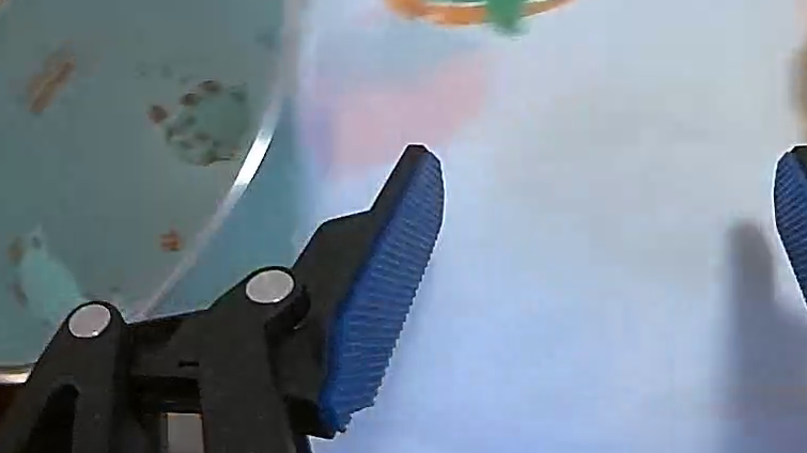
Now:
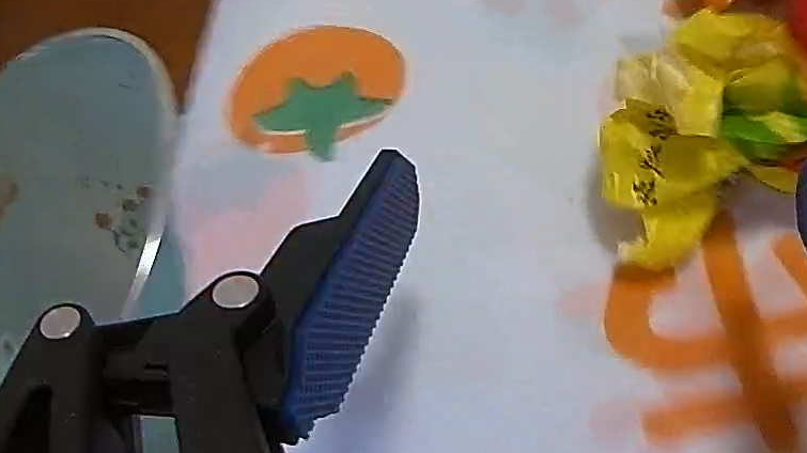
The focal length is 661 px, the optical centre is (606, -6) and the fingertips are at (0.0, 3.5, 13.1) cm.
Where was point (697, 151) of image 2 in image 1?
out of view
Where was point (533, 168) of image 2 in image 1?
[735, 52]
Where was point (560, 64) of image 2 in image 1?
out of view
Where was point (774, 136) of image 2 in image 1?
out of view
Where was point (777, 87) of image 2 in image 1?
out of view
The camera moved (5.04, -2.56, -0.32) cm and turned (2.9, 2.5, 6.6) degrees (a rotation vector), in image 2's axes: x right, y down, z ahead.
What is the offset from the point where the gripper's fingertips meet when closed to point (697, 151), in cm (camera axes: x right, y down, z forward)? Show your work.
Match in image 1: out of view, so can't triangulate
Depth ≈ 14.5 cm
Right of the camera ≈ 2.0 cm
Down from the camera ≈ 3.6 cm
Offset = (right, down, depth) - fingertips = (2.0, 3.6, 14.5) - (0.0, 3.5, 13.1) = (2.0, 0.1, 1.4) cm
Would the fingertips close on that exact spot? maybe
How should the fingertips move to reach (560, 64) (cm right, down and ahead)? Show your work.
Match in image 1: out of view, so can't triangulate
Depth ≈ 20.1 cm
Right of the camera = (x - centre x) * depth / focal length = (560 - 606) * 20.1 / 661 = -1.4 cm
Down from the camera = (y - centre y) * depth / focal length = (64 - (-6)) * 20.1 / 661 = 2.1 cm
Offset = (right, down, depth) - fingertips = (-1.4, 2.1, 20.1) - (0.0, 3.5, 13.1) = (-1.4, -1.4, 7.0) cm
Would the fingertips close on that exact spot? no
